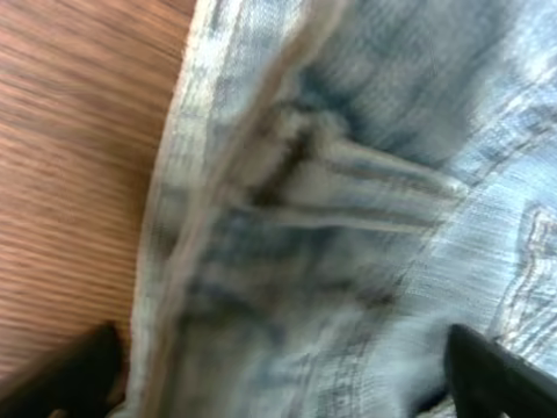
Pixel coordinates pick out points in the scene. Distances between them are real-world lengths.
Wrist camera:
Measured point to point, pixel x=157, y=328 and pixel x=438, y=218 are 90 millimetres apart.
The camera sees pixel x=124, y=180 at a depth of 89 millimetres.
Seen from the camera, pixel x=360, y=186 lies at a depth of 106 millimetres.
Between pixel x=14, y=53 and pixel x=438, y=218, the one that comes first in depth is pixel x=14, y=53.
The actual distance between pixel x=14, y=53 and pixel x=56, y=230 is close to 37 millimetres.
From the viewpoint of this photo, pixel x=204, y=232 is 95 millimetres away.
